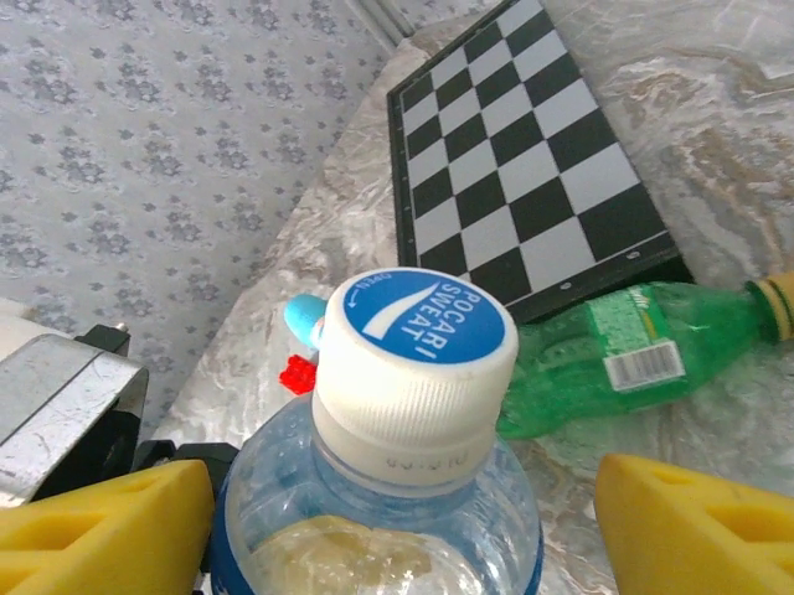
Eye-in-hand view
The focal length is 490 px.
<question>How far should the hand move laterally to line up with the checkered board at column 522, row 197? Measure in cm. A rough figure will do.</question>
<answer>9 cm right, more or less.</answer>
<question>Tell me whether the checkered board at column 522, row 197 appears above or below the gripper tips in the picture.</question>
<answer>The checkered board at column 522, row 197 appears above the gripper tips in the picture.</answer>
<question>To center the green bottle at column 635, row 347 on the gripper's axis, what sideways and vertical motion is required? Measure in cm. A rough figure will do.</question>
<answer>The gripper should go 11 cm right and 4 cm down.</answer>
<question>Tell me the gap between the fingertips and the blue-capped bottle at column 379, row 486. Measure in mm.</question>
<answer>About 19 mm straight-line.</answer>
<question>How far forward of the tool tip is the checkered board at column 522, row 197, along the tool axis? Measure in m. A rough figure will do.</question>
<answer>0.26 m.</answer>
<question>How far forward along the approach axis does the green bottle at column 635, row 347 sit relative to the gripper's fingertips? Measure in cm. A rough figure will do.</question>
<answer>Roughly 12 cm.</answer>
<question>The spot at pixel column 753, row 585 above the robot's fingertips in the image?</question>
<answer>No.</answer>
